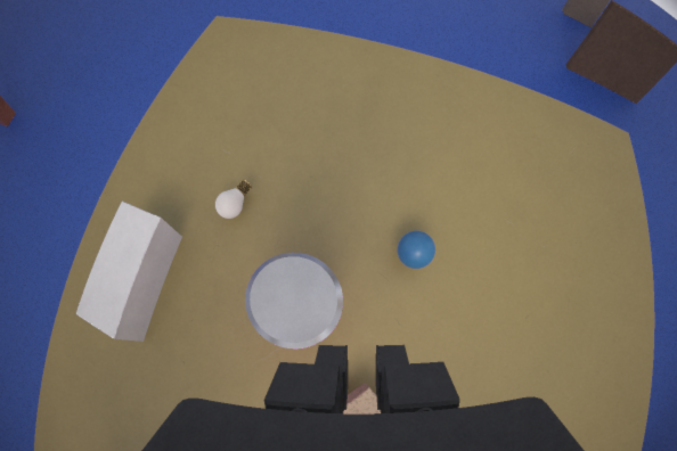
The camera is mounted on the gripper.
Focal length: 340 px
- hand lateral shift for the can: 0.04 m left
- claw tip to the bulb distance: 0.25 m
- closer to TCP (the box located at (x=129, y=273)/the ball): the ball
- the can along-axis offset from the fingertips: 0.08 m
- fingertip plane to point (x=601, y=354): 0.19 m
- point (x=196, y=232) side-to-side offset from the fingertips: 0.18 m left
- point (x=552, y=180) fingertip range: 0.41 m
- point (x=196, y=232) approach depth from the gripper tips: 0.21 m
